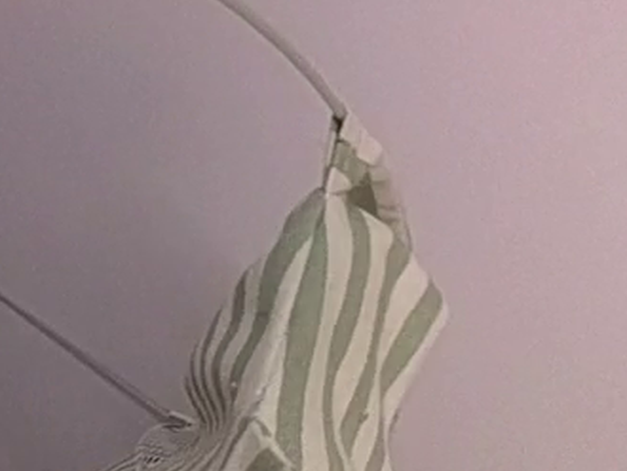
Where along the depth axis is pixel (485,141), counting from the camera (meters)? Around 0.450 m
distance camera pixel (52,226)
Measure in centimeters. Around 47.8 cm
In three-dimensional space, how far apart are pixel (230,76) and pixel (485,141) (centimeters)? Around 19.4 cm
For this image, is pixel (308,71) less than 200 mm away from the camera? No
